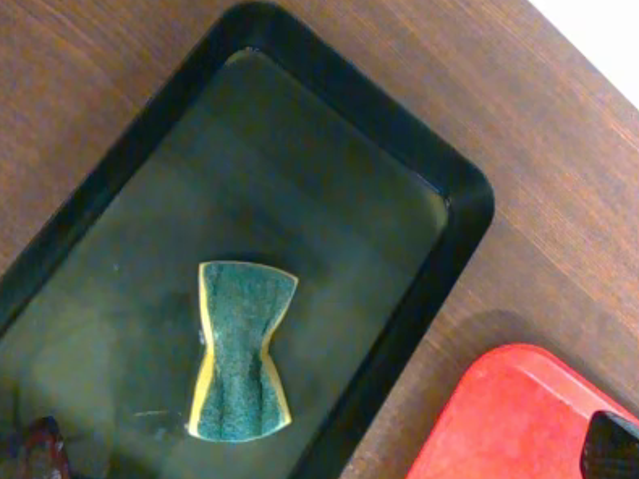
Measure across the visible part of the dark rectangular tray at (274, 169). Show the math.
Actual size ≈ 19.8 cm
Edge pixels: (68, 202), (358, 441)
Size in the image = sqrt((358 - 68)^2 + (441 - 202)^2) = 376 px
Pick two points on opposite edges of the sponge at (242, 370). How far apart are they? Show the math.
Actual size ≈ 9.2 cm
Edge pixels: (237, 442), (251, 263)
Size in the image = sqrt((251 - 237)^2 + (442 - 263)^2) = 180 px
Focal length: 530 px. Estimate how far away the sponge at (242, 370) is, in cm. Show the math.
Depth = focal length * actual size / size in the image = 530 * 9.2 / 180 = 27.1 cm
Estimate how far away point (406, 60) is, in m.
0.355
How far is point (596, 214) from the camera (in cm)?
38.6
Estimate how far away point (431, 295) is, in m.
0.312
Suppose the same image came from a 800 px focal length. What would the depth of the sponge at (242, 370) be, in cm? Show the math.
Depth = focal length * actual size / size in the image = 800 * 9.2 / 180 = 40.9 cm
